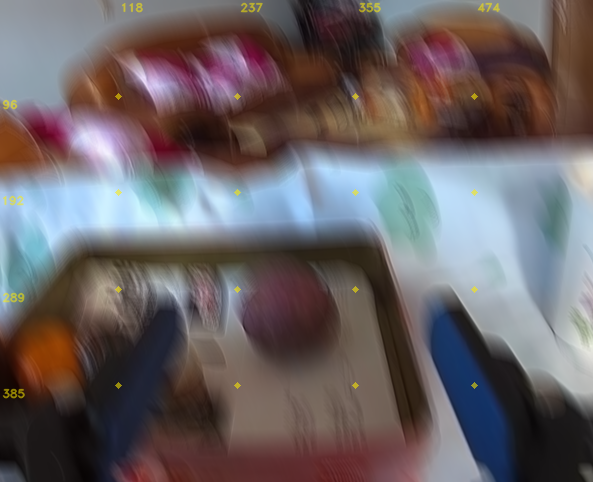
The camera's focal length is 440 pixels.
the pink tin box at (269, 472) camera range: 14.1 cm
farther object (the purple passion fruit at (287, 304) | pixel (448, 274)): Pixel (448, 274)
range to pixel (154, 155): 141.8 cm
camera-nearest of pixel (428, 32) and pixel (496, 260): Pixel (496, 260)
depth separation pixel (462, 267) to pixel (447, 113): 155.1 cm
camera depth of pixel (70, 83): 232.7 cm
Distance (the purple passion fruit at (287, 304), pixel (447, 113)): 186.3 cm
